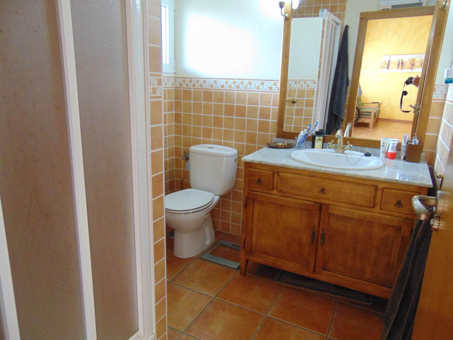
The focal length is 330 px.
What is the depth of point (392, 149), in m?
2.079
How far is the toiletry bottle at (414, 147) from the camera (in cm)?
203.3
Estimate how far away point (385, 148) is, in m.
2.104
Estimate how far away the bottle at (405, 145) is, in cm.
206.7
